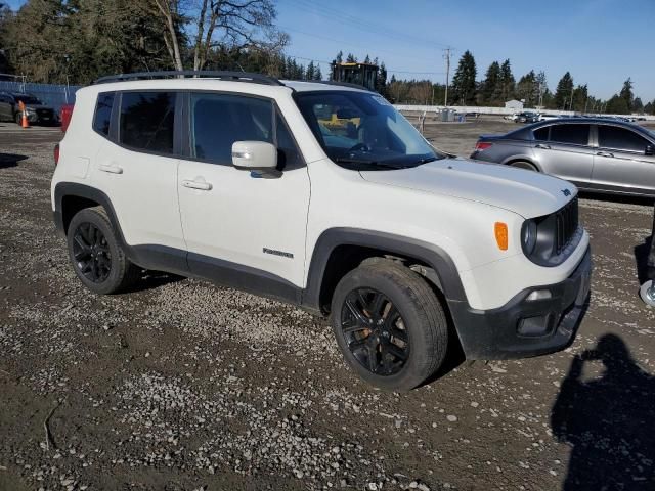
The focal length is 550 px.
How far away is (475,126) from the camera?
45.7m

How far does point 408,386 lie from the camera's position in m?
3.30

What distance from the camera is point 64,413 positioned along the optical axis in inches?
124

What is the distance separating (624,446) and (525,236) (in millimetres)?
1219

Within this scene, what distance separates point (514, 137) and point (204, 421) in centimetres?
888

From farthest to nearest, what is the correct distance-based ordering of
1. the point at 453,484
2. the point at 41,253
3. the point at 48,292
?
1. the point at 41,253
2. the point at 48,292
3. the point at 453,484

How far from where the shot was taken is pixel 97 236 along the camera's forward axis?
4.86m

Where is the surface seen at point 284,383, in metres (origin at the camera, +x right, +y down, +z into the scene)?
(-0.28, 0.89, 3.53)

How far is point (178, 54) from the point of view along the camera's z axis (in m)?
38.4

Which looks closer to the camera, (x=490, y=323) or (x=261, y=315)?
(x=490, y=323)

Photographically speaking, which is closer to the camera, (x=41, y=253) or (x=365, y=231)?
(x=365, y=231)

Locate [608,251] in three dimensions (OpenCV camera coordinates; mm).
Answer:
(3452, 69, 6727)

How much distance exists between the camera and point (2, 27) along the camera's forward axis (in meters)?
63.0

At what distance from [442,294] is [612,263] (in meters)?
3.82

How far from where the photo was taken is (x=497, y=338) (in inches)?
119

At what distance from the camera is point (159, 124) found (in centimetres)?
430

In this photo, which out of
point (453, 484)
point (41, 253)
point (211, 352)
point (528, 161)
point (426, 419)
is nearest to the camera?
point (453, 484)

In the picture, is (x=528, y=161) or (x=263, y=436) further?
(x=528, y=161)

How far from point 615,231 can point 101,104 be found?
685cm

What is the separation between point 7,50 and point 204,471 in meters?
73.7

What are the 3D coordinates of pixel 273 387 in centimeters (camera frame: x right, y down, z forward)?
(-34, 90, 347)

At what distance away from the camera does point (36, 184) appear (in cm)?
1057

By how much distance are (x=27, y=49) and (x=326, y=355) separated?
5795 cm
